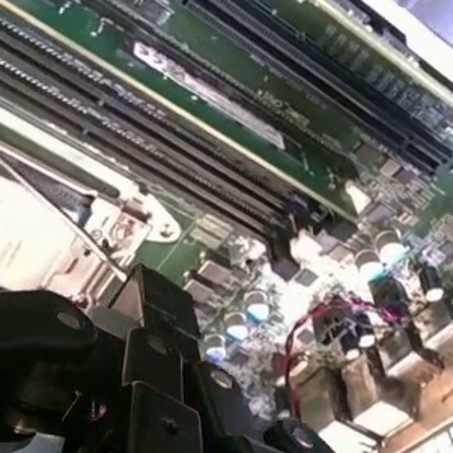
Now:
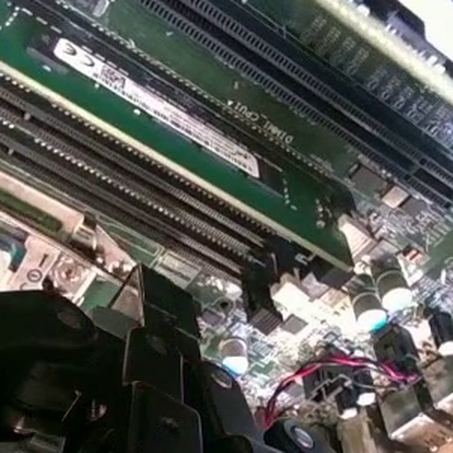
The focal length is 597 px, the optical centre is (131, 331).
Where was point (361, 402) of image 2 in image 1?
[363, 344]
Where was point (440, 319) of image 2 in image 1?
[427, 273]
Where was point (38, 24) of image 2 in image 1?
[119, 31]
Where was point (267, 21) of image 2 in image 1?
[290, 29]
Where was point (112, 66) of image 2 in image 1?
[173, 63]
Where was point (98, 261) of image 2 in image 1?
[149, 223]
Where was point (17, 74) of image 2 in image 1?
[109, 69]
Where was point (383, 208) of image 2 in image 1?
[380, 178]
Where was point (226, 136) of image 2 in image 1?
[258, 118]
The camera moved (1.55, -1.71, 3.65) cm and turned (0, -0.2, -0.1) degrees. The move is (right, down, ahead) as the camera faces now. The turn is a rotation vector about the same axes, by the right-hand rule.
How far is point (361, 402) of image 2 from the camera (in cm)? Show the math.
In image 1: (363, 344)
Lens distortion: small
Without the rotation = (363, 344) rotated by (0, 0.2, 0.1) degrees = (365, 344)
Disparity in y = 344 - 402 = -58 px
Pixels from centre = 344 - 331 = 13 px
Depth = (focal length · move down - pixels from centre · move ahead) / disparity = (597 · (-1.71) - 13 · 3.65) / (-58) = (-1020.87 - 47.45) / (-58) = -1068.32 / (-58) = 18.4 cm
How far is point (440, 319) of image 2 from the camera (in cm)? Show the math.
In image 1: (427, 273)
Lens distortion: small
Without the rotation = (427, 273) rotated by (0, 0.2, 0.1) degrees = (430, 273)
Disparity in y = 273 - 319 = -46 px
Pixels from centre = 273 - 331 = -58 px
Depth = (focal length · move down - pixels from centre · move ahead) / disparity = (597 · (-1.71) - (-58) · 3.65) / (-46) = (-1020.87 - (-211.7)) / (-46) = -809.17 / (-46) = 17.6 cm
